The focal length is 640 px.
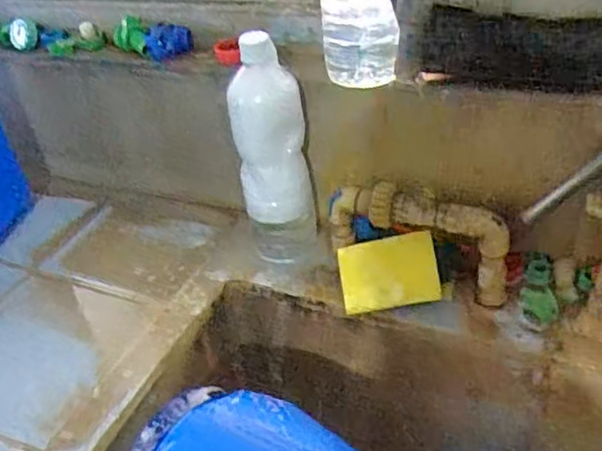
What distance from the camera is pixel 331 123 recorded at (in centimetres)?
73.3

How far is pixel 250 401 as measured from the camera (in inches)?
22.11

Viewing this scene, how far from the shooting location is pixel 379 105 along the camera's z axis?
2.186ft

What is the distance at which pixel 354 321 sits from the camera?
2.269 feet

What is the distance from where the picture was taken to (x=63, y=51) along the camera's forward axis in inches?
31.82

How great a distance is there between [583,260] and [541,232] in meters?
0.050

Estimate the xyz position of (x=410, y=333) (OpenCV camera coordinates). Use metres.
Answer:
(0.113, 0.112, 0.665)

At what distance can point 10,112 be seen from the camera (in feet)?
3.030

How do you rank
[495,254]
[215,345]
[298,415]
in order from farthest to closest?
[215,345], [495,254], [298,415]

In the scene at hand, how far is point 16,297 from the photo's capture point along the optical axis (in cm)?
74.7

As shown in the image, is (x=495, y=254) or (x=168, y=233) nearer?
(x=495, y=254)

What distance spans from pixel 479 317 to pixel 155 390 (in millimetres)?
339

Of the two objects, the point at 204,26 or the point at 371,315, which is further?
the point at 204,26

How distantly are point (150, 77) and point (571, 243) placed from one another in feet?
1.685

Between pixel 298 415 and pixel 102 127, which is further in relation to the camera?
pixel 102 127

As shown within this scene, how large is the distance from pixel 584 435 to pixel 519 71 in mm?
386

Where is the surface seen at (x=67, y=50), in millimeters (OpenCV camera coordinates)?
(-293, -220, 807)

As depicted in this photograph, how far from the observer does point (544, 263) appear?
2.252ft

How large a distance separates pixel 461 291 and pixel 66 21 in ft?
2.102

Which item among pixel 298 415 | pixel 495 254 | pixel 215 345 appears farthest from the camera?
pixel 215 345

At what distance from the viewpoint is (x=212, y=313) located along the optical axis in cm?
72.4

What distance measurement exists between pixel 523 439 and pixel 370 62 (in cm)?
44.4

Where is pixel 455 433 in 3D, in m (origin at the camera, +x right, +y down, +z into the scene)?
(0.178, 0.240, 0.743)
